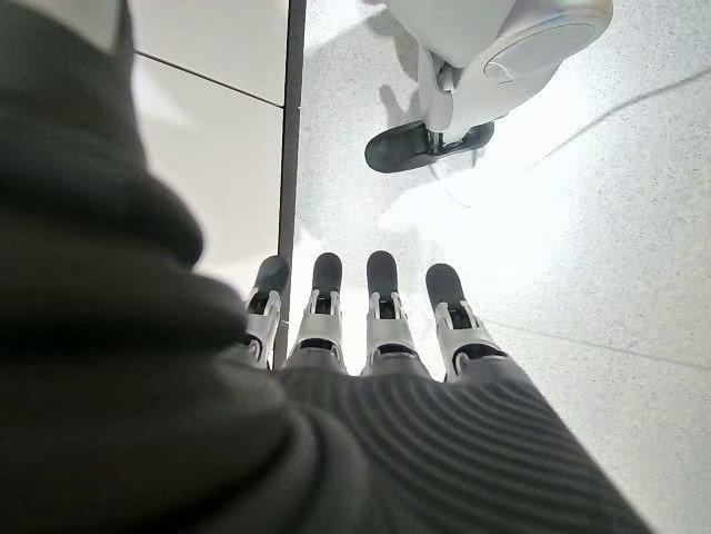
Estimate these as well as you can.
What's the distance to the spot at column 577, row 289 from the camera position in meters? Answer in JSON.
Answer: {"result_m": 0.448}
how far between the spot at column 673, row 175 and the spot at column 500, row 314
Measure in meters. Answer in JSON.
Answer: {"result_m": 0.259}
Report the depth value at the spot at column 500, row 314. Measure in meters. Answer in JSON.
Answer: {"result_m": 0.495}
